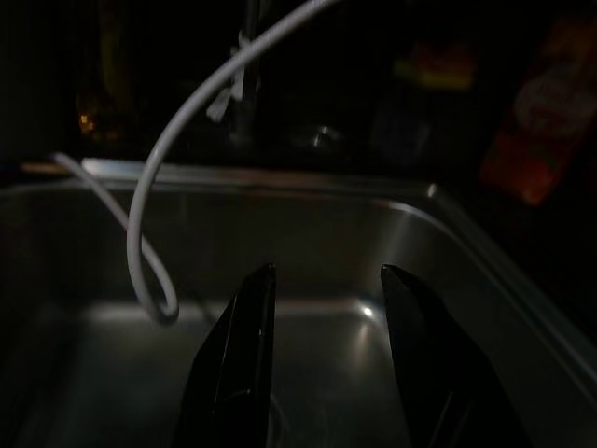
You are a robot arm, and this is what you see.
Looking through the camera, the white hose at (154,163) is about 31.1 cm away.
Looking through the camera, pixel (541,97) is about 43.6 cm away.
Relative to the camera, the red carton at (541,111) sits at a depth of 44.0 cm.
The distance between the camera and the sink at (449,270) comes out to 45.2 cm.
The estimated distance from the sink at (449,270) to pixel (561,173) is 18.3 cm.
The Euclidean distance from the red carton at (541,111) to the white hose at (154,163) measures 43.4 cm.
